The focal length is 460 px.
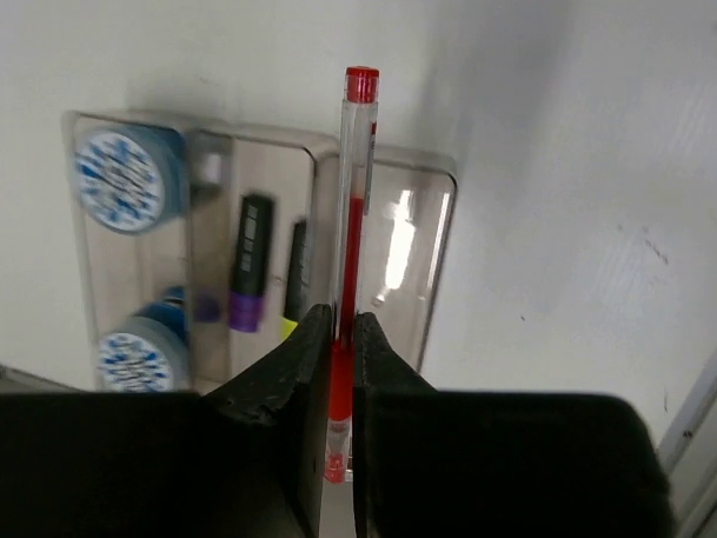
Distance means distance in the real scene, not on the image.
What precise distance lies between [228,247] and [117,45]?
0.515 ft

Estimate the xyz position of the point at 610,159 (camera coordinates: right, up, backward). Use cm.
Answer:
(15.2, 6.6, -27.6)

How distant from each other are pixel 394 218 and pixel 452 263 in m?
0.051

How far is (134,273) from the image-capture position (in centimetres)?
38.2

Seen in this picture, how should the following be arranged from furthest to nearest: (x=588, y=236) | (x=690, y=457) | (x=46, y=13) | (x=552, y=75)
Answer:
1. (x=690, y=457)
2. (x=46, y=13)
3. (x=588, y=236)
4. (x=552, y=75)

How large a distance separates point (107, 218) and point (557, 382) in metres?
0.326

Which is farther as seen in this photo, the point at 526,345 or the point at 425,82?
the point at 526,345

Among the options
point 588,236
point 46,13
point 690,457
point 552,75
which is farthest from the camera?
point 690,457

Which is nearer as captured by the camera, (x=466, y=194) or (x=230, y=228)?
(x=466, y=194)

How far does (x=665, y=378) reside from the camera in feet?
1.048

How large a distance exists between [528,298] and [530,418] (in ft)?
1.002

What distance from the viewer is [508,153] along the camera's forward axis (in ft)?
0.942

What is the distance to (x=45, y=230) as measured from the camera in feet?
1.264

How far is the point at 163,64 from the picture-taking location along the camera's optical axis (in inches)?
12.31

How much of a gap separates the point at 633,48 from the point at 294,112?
20.3 centimetres

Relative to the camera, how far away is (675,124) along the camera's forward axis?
0.262 metres

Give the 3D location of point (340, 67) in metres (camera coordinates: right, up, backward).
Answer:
(-0.011, 0.127, -0.290)

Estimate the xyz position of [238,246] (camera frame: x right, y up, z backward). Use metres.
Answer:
(-0.087, 0.016, -0.336)

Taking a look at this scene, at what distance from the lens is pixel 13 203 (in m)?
0.382

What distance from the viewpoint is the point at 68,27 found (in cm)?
31.7

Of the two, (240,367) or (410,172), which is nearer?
(410,172)

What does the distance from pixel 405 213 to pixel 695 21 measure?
0.190 meters

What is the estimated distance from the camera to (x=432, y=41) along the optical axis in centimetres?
27.3
